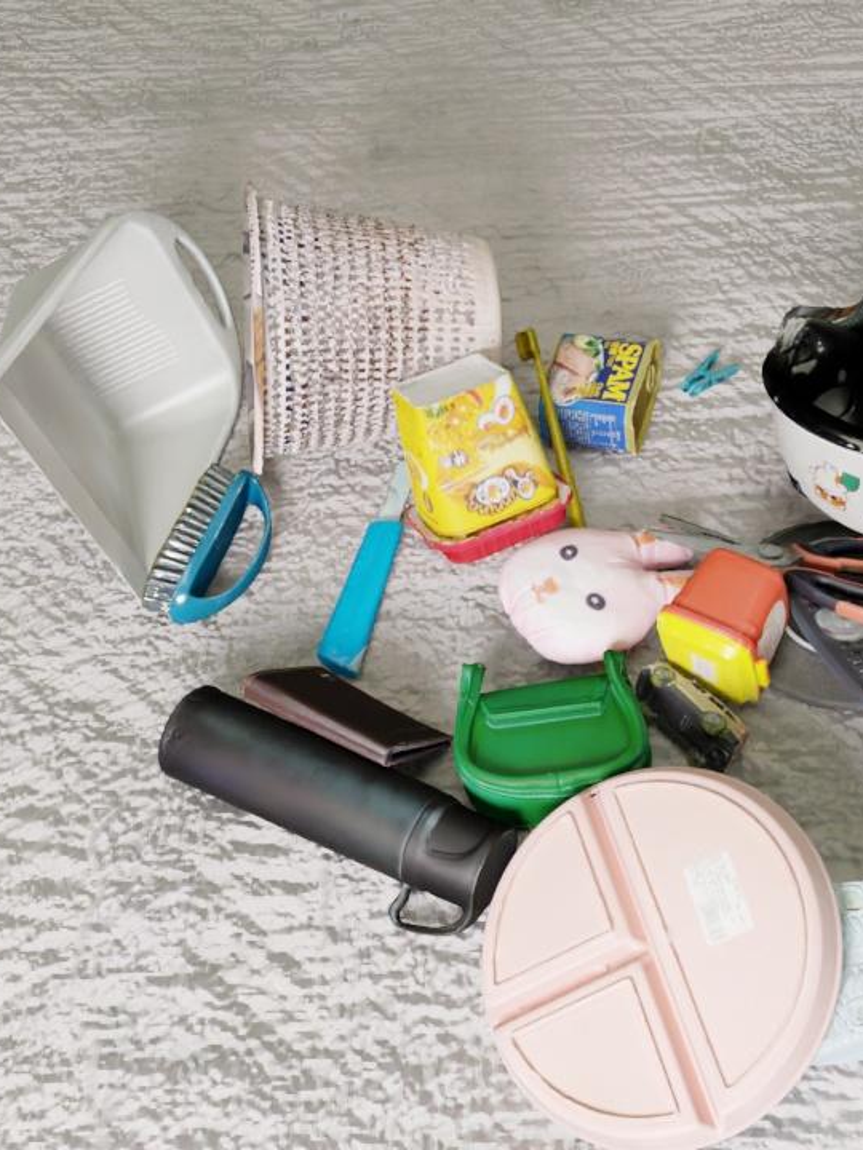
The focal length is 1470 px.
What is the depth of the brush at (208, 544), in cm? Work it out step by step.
Edges: (256, 476), (174, 622)
True size across the line of sight ~ 12.8 cm
Apparent size = sqrt((256 - 174)**2 + (622 - 476)**2) = 167 px
Depth = focal length * true size / apparent size = 1470 * 12.8 / 167 = 112.7 cm
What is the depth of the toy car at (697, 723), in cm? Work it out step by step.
Edges: (641, 669), (734, 760)
True size across the line of sight ~ 9.1 cm
Apparent size = sqrt((734 - 641)**2 + (760 - 669)**2) = 130 px
Depth = focal length * true size / apparent size = 1470 * 9.1 / 130 = 102.9 cm
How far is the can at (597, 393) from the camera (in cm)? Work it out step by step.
Edges: (607, 337), (607, 451)
True size across the line of sight ~ 9.4 cm
Apparent size = 451 - 337 = 114 px
Depth = focal length * true size / apparent size = 1470 * 9.4 / 114 = 121.2 cm
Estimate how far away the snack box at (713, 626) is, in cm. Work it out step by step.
Edges: (774, 567), (696, 678)
True size across the line of sight ~ 9.5 cm
Apparent size = sqrt((774 - 696)**2 + (678 - 567)**2) = 136 px
Depth = focal length * true size / apparent size = 1470 * 9.5 / 136 = 102.7 cm
